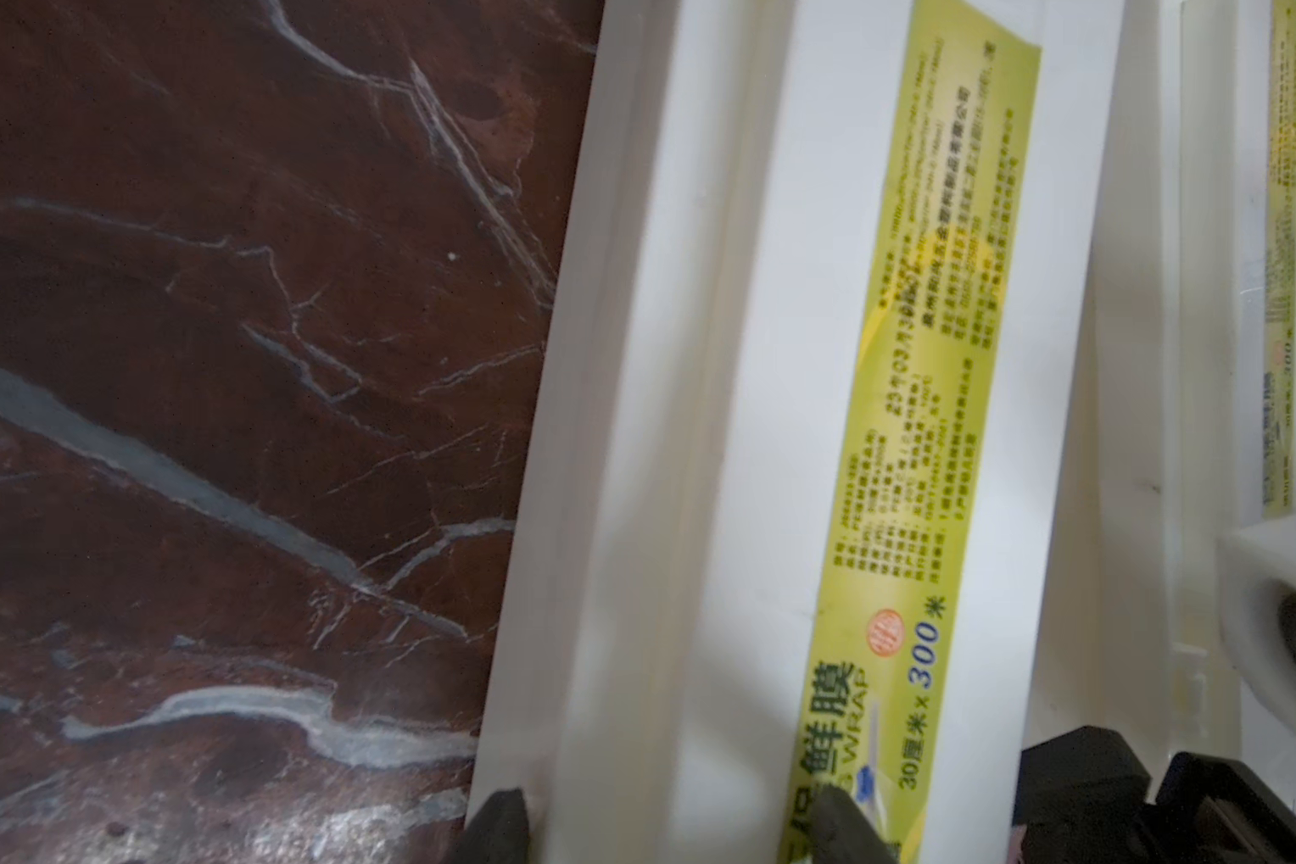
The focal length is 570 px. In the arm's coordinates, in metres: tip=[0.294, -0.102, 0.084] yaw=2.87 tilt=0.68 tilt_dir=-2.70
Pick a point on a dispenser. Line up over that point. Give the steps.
Dispenser: at (685, 432)
Where the gripper would land: (668, 819)
Error right in the picture ≈ 0.002 m
Error up in the picture ≈ 0.060 m
Picture right, in the arm's axes = (cos(yaw), sin(yaw)) = (cos(2.87), sin(2.87)) = (-0.963, 0.268)
Picture up, in the arm's axes = (-sin(yaw), cos(yaw)) = (-0.268, -0.963)
Move = error right · picture right + error up · picture up = 0.002 · (-0.963, 0.268) + 0.060 · (-0.268, -0.963) = (-0.018, -0.057) m
Target = tip + move = (0.294, -0.102) + (-0.018, -0.057) = (0.276, -0.159) m
Distance to move = √((-0.018)² + (-0.057)²) = 0.060 m
Lined up already (within 0.02 m)? 0.060 ≥ 0.02, so no
